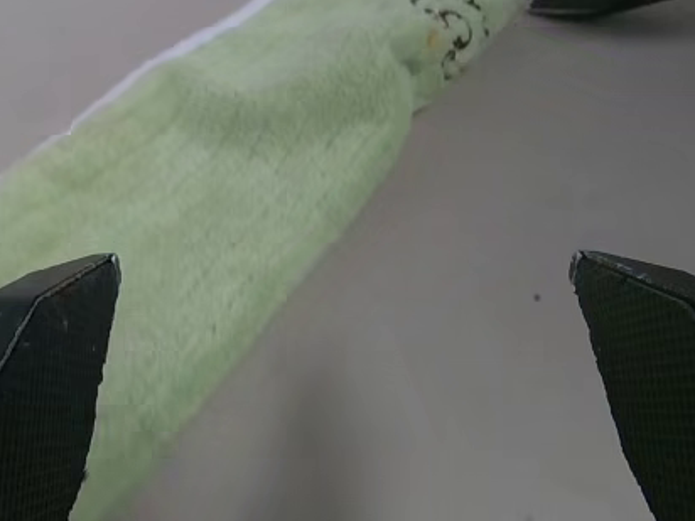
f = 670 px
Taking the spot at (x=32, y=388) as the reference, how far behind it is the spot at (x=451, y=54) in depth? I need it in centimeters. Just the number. 19.6
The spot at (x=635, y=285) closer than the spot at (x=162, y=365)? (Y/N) Y
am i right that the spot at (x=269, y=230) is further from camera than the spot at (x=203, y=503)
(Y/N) Y
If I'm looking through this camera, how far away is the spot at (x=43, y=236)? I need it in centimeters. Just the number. 19.6
